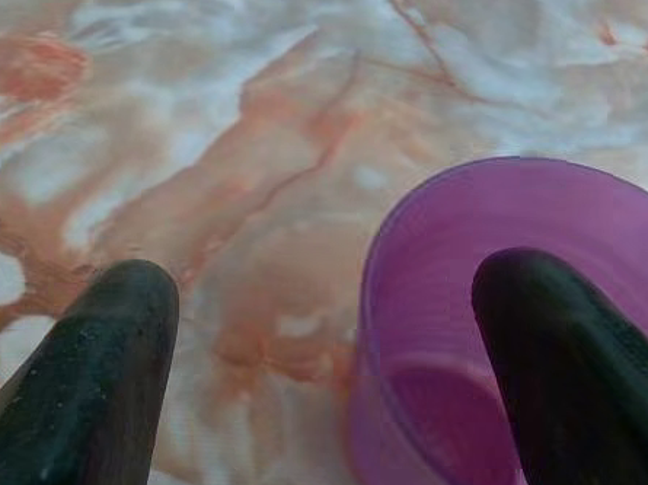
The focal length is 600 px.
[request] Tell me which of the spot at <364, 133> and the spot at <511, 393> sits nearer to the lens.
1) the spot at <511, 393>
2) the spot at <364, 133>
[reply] 1
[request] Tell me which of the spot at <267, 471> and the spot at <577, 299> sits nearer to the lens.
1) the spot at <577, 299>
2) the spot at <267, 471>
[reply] 1
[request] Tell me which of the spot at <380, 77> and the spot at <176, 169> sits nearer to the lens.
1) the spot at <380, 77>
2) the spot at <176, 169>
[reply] 2
